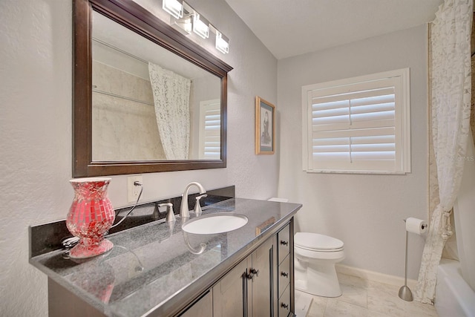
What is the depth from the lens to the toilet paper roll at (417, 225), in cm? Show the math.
Opposite edges: (405, 223), (427, 228)
Real size parallel to the image plane ≈ 19.7 cm
Size in the image = √((427 − 405)² + (228 − 223)²) = 23 px
Focal length ≈ 220 px
Depth = focal length × real size / size in the image = 220 × 19.7 / 23 = 188.4 cm
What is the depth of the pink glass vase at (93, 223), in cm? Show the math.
Opposite edges: (88, 177), (92, 257)
Real size parallel to the image plane ≈ 26.0 cm
Size in the image = √((92 − 88)² + (257 − 177)²) = 80 px
Depth = focal length × real size / size in the image = 220 × 26.0 / 80 = 71.5 cm
